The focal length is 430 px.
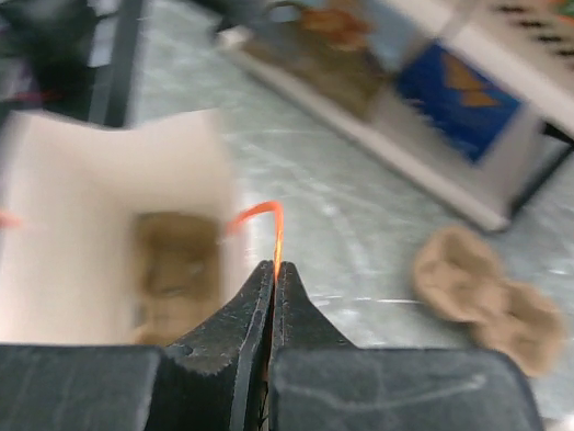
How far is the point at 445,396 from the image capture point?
0.031 meters

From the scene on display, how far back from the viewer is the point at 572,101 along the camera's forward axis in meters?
0.401

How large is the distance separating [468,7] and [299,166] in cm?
26.6

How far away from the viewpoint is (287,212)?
554 millimetres

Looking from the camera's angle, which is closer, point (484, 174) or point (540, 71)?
point (540, 71)

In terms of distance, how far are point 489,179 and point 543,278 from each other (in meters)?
0.172

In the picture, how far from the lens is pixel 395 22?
0.623m

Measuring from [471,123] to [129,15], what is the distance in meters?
0.484

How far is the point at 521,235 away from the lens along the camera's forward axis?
0.638 metres

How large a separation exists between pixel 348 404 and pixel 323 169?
0.560 metres

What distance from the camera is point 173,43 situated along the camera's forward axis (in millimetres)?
580

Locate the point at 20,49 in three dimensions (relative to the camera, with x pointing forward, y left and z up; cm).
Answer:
(43.4, 26.9, 16.7)

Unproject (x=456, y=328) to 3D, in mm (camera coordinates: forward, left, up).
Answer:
(568, -226, -150)

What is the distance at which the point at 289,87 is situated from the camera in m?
0.577

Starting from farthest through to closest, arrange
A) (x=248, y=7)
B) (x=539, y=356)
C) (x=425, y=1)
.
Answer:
(x=539, y=356) > (x=425, y=1) > (x=248, y=7)

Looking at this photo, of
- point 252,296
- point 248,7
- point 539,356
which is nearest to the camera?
point 252,296

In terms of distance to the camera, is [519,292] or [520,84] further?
[519,292]

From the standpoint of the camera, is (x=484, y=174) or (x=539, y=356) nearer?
(x=539, y=356)

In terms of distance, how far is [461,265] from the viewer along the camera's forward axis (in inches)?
22.29

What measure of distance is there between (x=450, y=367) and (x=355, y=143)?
23.29 inches

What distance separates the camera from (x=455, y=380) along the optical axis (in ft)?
0.106

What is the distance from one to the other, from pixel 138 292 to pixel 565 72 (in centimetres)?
48.6

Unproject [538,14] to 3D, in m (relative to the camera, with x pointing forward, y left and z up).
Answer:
(0.432, -0.255, 0.203)
